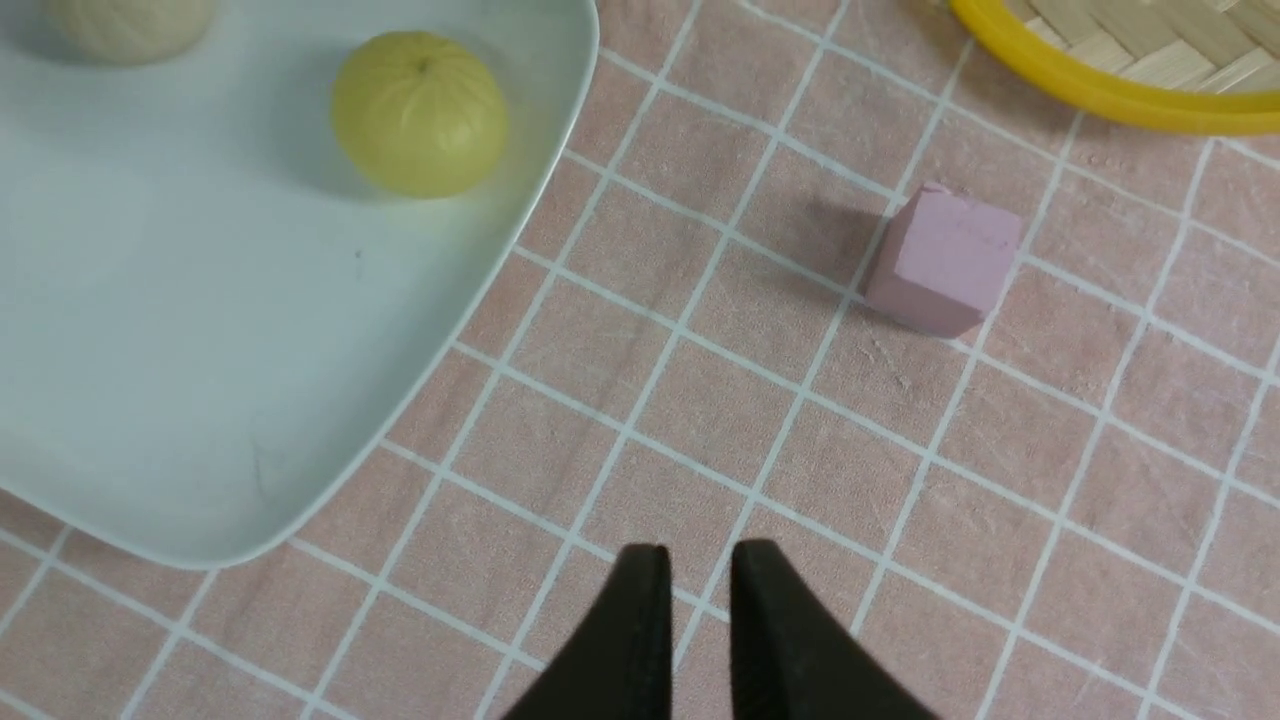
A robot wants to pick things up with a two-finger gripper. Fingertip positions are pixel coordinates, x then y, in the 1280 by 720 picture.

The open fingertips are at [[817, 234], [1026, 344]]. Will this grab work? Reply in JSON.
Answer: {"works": true}

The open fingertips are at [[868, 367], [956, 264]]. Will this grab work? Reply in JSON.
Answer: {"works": false, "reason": "finger_hits_object"}

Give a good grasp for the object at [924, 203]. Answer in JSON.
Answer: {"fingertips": [[849, 240], [1009, 303]]}

